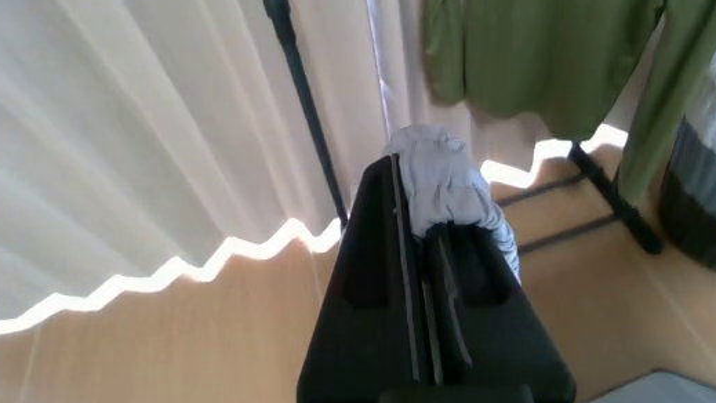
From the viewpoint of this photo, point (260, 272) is 1.41 m away.
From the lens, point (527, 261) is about 1.23 m away.
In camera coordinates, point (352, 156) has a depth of 1.22 m.
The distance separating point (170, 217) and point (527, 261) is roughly 0.97 m.
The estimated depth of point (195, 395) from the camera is 1.23 m.
